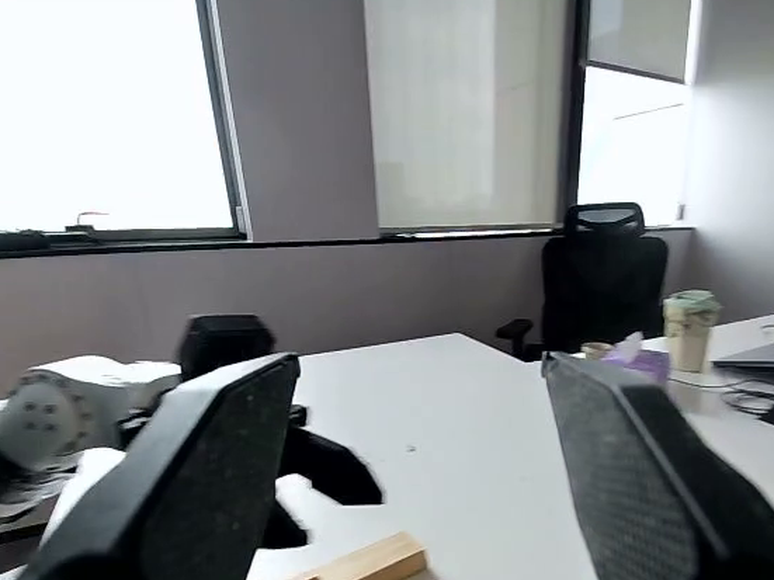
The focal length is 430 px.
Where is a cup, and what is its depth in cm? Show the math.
Position in the image: (691, 309)
Endpoints: (691, 291), (691, 371)
Apparent span = 371 − 291 = 80 px
True span ≈ 14.9 cm
Depth = focal length × true span ÷ apparent span = 430 × 14.9 ÷ 80 = 80.1 cm
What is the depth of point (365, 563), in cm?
36.5
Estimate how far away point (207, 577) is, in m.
0.066
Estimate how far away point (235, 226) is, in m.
1.419
